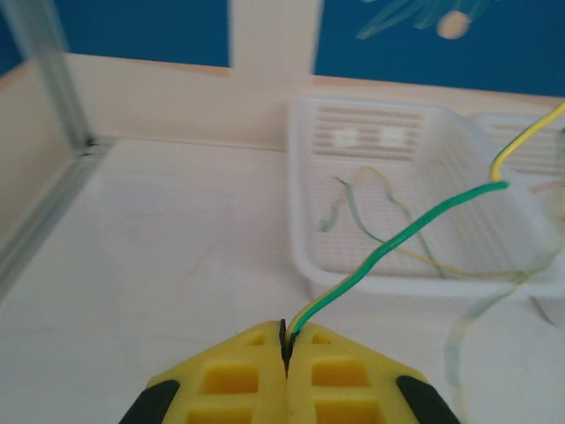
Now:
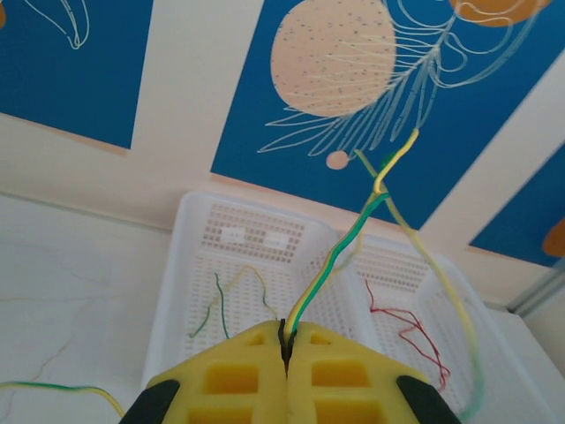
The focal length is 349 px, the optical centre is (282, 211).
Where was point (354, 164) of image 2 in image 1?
[476, 26]
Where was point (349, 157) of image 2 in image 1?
[469, 18]
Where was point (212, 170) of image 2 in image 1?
[315, 73]
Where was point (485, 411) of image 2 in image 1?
out of view
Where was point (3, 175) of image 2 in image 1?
[132, 122]
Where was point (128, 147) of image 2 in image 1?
[227, 65]
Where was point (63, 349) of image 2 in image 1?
[212, 249]
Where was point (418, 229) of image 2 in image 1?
[564, 96]
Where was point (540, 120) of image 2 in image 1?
out of view
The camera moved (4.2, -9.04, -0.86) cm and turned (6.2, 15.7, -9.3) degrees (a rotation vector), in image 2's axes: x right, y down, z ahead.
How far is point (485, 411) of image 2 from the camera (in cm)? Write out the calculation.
Match in image 1: out of view, so can't triangulate
Depth by eye: about 51.7 cm
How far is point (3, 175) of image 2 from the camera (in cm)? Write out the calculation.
Match in image 1: (132, 122)
Lens distortion: small
Corrected for the turn = (132, 122) rotated by (-6.2, -15.7, 9.3) degrees = (24, 115)
Disparity in y = 115 - 175 = -60 px
Pixels from centre = 115 - 211 = -96 px
Depth = (focal length * move down - pixels from centre * move ahead) / disparity = (349 * (-9.04) - (-96) * (-0.86)) / (-60) = (-3154.96 - 82.56) / (-60) = -3237.52 / (-60) = 54.0 cm
